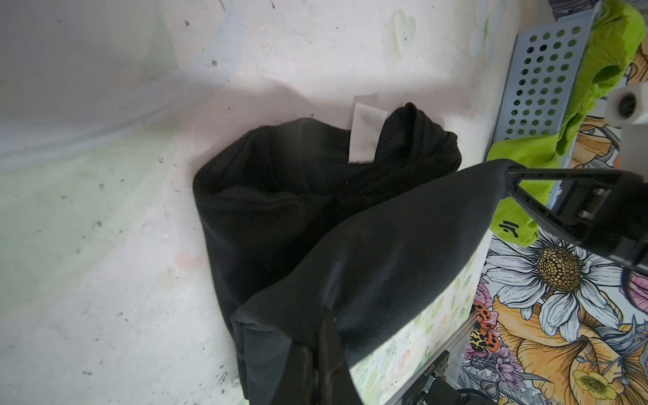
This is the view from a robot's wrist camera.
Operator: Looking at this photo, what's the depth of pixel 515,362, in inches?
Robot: The depth is 25.8 in.
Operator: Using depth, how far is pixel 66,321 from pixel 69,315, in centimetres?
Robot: Straight line: 0.3 cm.
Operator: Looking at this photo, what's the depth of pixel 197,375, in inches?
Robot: It's about 6.6 in away.
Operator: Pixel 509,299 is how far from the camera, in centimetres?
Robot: Roughly 65.3 cm.
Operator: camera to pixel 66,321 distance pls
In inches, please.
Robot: 4.5 in from the camera.
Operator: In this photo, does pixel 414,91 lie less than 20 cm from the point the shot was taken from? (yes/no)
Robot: no
